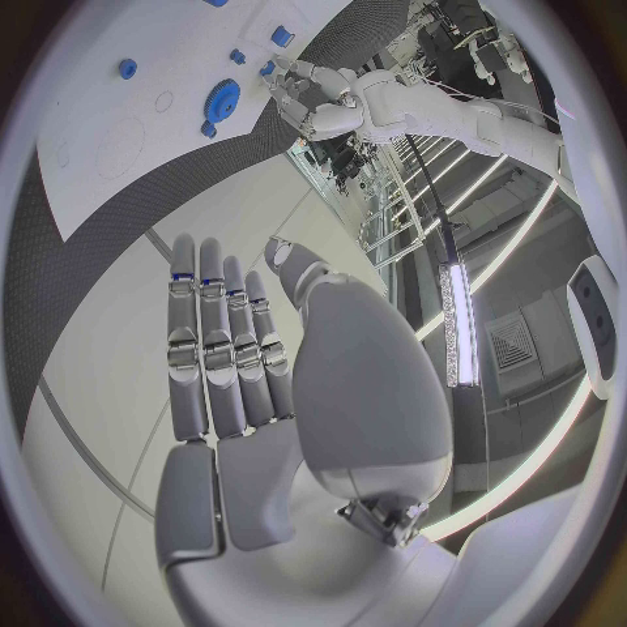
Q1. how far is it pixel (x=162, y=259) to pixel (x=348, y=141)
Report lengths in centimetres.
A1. 167.2

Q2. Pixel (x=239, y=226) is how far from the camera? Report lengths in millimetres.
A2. 1017

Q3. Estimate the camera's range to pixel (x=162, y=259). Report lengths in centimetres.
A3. 79.2

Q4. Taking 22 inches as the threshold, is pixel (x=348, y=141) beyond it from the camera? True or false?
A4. true

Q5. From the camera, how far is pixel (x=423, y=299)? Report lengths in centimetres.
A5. 233.3

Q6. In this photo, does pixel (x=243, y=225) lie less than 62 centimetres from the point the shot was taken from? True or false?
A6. false

